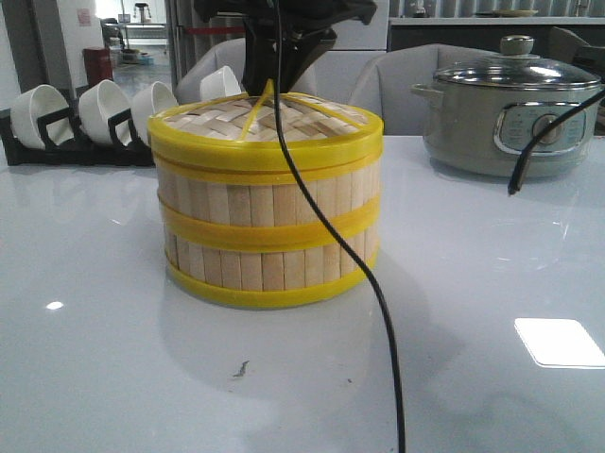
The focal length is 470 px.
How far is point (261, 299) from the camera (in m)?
0.395
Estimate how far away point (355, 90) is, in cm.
106.8
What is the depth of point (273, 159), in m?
0.349
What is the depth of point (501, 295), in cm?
42.2
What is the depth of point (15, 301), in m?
0.418
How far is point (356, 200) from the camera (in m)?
0.398
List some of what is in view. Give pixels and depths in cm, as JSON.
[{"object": "black dish rack", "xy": [143, 156], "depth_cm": 75.9}, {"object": "glass pot lid", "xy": [517, 65], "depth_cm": 69.7}]
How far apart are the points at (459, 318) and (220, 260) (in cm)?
20.8
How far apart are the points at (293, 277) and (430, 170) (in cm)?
44.2
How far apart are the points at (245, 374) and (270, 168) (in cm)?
15.1
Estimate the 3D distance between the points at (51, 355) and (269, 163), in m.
0.219
